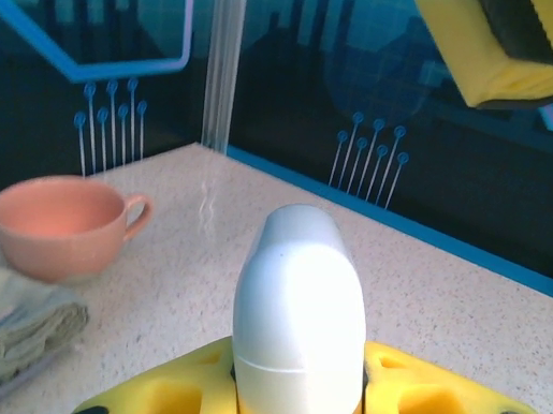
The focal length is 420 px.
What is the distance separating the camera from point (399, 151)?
668 millimetres

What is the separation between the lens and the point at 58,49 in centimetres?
52.7

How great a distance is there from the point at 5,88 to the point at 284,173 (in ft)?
1.441

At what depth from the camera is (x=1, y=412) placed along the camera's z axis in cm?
30.7

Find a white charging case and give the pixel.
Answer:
(299, 330)

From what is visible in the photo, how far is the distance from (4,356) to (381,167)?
0.565m

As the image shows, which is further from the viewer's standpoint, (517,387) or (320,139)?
(320,139)

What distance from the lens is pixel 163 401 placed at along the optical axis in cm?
6.8

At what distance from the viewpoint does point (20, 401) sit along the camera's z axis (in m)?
0.316

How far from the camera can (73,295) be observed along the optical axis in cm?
34.6

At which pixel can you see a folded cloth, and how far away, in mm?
(14,320), 339 mm

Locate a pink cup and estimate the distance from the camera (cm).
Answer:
(61,225), 46.0 cm

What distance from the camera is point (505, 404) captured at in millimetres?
60

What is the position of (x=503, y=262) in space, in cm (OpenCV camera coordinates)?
(35.2, 8.6, 62.7)

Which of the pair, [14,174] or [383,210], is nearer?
[14,174]

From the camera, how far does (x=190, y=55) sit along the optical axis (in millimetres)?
719

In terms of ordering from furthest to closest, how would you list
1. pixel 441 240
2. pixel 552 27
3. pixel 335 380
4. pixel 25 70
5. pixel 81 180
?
pixel 441 240
pixel 25 70
pixel 81 180
pixel 552 27
pixel 335 380

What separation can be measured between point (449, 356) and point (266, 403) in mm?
425

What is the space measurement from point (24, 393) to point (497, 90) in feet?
1.223

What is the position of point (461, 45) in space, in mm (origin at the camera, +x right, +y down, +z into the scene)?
(40, -35, 89)
